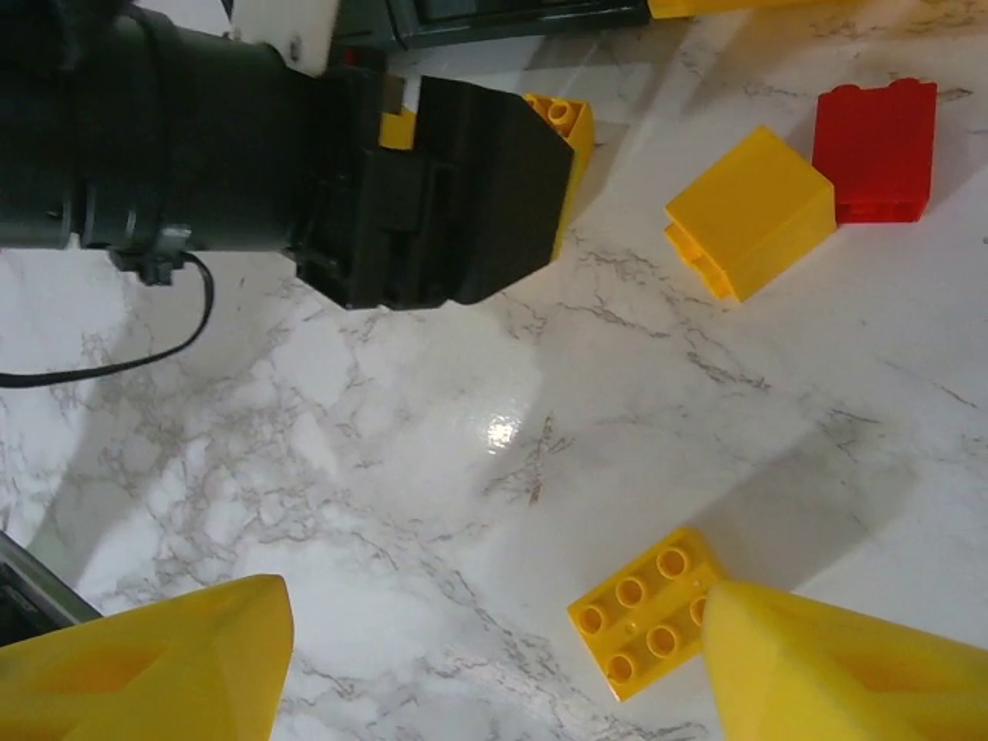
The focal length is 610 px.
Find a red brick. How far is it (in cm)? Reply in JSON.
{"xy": [876, 150], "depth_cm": 18.2}
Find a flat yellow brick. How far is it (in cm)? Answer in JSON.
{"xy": [649, 610], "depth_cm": 18.5}
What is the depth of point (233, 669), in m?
0.075
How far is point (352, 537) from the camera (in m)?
0.274
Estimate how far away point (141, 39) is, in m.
0.131
